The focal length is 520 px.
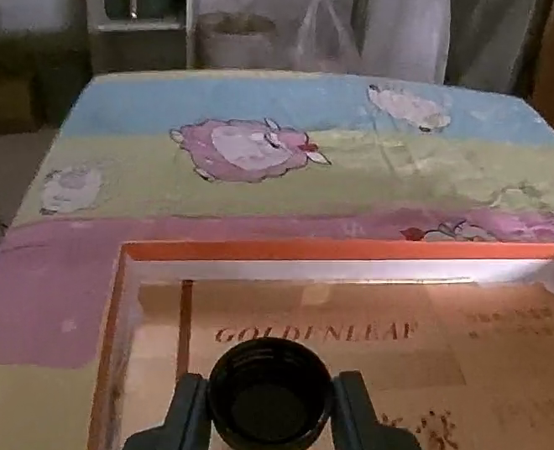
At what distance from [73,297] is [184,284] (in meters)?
0.069

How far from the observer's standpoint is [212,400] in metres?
0.115

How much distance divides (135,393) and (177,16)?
5.108 ft

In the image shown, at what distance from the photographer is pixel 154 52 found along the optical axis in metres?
1.626

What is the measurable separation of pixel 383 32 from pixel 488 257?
123.6 cm

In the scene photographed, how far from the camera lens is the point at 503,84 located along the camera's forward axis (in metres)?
1.270

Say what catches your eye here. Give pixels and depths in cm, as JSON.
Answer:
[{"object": "black cap", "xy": [269, 410], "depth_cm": 12.0}]

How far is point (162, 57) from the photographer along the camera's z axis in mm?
1640

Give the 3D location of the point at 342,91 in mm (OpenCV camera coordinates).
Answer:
(71, -145, 548)

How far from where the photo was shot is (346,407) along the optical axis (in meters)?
0.105

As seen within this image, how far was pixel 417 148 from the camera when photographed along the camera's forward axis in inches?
18.32

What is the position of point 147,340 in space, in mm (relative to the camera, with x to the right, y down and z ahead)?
(-71, 63, 271)

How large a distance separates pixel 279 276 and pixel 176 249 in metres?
0.064

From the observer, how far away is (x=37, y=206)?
36.0 cm

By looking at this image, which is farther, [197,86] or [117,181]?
[197,86]

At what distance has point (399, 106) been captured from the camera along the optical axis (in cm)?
53.6

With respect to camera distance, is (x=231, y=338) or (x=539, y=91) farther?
(x=539, y=91)
